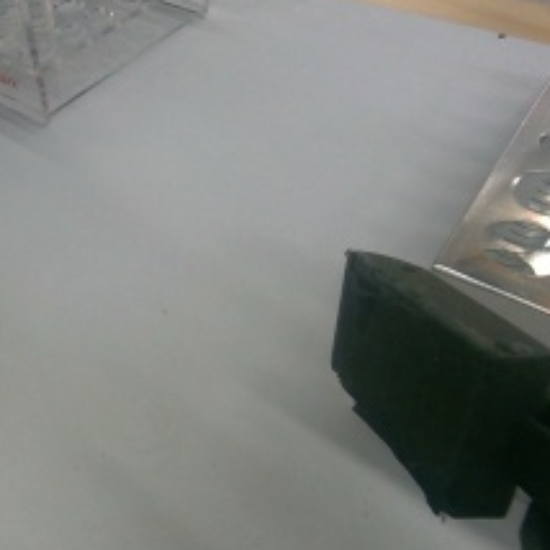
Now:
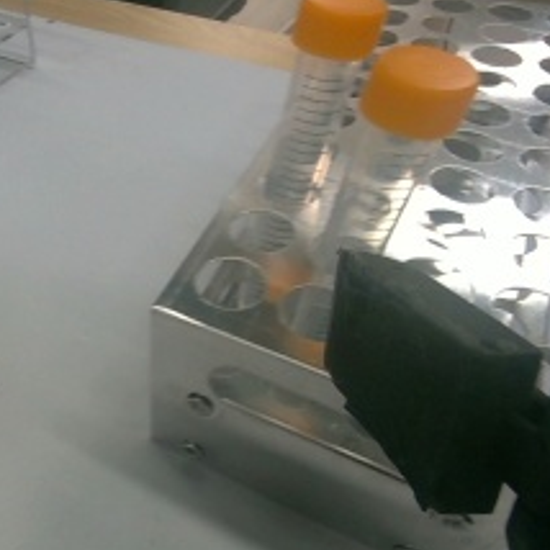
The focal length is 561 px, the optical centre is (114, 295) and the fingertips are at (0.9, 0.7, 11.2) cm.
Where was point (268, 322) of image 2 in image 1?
out of view
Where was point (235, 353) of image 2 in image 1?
[534, 321]
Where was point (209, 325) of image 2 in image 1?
[501, 289]
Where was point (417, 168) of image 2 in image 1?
out of view
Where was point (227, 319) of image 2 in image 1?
[523, 285]
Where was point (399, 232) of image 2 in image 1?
out of view
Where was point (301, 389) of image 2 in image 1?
out of view
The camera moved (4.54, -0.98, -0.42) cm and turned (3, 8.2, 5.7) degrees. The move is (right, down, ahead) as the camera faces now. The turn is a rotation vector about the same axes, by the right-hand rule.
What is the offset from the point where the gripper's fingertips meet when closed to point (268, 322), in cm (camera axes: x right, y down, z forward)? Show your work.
Match in image 1: out of view, so can't triangulate
Depth ~ 14.0 cm
Right of the camera = (x - centre x) * depth / focal length = (268 - 114) * 14.0 / 561 = 3.8 cm
Down from the camera = (y - centre y) * depth / focal length = (322 - 295) * 14.0 / 561 = 0.7 cm
From the fingertips = (right, down, depth) - fingertips = (3.8, 0.7, 14.0) - (0.9, 0.7, 11.2) = (2.9, 0.0, 2.8) cm
Between the fingers? no
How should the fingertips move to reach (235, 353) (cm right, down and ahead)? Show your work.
Match in image 1: (534, 321)
Lens distortion: small
Without the rotation = (534, 321) rotated by (-3, -8.2, -5.7) degrees = (423, 312)
Parallax in x = 423 - 235 = 188 px
Pixels from centre = 423 - 114 = 309 px
Depth = (focal length * move right - pixels from centre * move ahead) / parallax = (561 * 4.54 - 309 * (-0.42)) / 188 = (2546.94 - (-129.78)) / 188 = 2676.72 / 188 = 14.2 cm
Right of the camera = (x - centre x) * depth / focal length = (235 - 114) * 14.2 / 561 = 3.1 cm
Down from the camera = (y - centre y) * depth / focal length = (353 - 295) * 14.2 / 561 = 1.5 cm
From the fingertips = (right, down, depth) - fingertips = (3.1, 1.5, 14.2) - (0.9, 0.7, 11.2) = (2.2, 0.8, 3.0) cm
Between the fingers? no
